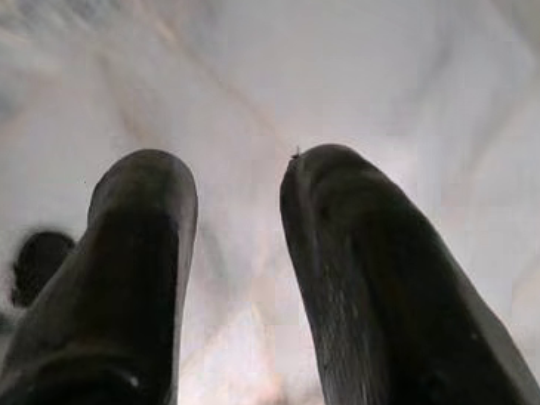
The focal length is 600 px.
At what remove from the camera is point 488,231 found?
2.290 ft

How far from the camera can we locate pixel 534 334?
0.721m

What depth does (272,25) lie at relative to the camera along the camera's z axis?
2.070 ft

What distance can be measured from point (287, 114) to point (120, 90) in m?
0.173

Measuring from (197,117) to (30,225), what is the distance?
200 millimetres

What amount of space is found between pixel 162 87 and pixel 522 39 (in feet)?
1.336

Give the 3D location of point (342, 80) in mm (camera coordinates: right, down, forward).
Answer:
(75, -128, 650)

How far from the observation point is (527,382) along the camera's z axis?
9.4 cm

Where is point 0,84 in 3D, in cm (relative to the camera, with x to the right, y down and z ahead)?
(-26.1, -11.4, 57.1)

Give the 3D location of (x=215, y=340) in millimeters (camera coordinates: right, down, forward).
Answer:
(-58, 146, 622)

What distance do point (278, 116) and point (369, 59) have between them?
115mm

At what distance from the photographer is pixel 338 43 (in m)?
0.648

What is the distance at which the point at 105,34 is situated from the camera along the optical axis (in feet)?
1.946

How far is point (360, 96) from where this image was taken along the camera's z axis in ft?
2.150

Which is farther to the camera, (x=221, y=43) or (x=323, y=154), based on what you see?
(x=221, y=43)

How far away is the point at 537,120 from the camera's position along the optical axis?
2.329ft

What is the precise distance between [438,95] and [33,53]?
1.396 ft

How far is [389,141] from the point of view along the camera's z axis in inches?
26.17

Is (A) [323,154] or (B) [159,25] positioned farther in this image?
(B) [159,25]

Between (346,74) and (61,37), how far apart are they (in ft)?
0.962
